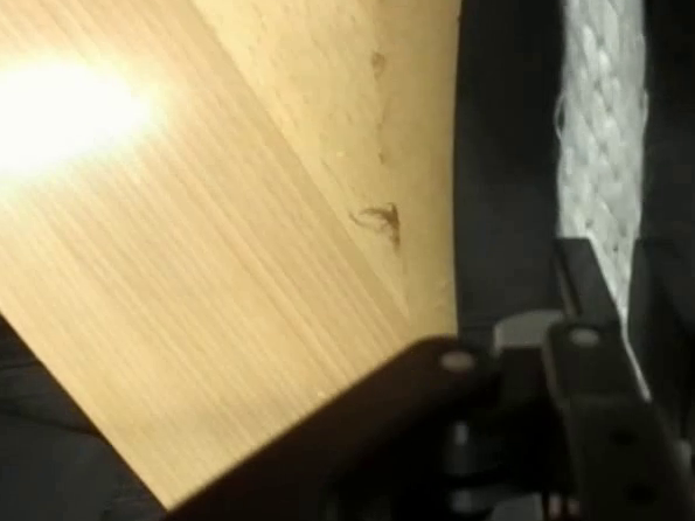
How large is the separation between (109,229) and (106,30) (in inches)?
2.59

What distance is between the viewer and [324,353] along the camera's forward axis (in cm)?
30.1

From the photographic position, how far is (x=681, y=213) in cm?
17.4

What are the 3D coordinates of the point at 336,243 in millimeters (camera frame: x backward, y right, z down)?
(-283, -3, -6)

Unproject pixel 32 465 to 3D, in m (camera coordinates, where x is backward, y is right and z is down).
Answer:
(-1.447, -0.492, 0.326)

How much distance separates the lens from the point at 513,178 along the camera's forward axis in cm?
17.7

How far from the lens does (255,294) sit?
297 millimetres

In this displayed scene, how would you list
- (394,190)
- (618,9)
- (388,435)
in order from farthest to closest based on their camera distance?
(394,190), (618,9), (388,435)

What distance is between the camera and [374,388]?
0.391ft

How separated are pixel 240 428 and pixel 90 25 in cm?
14.7

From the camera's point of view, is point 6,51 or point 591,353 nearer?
point 591,353

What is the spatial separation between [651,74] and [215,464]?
0.755 ft

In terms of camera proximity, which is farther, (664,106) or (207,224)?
(207,224)

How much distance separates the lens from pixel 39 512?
135.1 cm

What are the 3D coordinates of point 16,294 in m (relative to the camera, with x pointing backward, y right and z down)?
(-0.319, -0.114, 0.012)

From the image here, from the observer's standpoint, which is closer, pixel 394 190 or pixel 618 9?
pixel 618 9

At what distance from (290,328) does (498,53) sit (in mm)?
156

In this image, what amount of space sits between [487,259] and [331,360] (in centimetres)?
12.5

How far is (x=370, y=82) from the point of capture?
258 mm

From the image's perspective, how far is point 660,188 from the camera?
0.172 metres

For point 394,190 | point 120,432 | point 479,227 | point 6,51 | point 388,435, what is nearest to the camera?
point 388,435

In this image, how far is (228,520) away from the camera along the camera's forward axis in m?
0.095

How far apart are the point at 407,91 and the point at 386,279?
0.099 metres
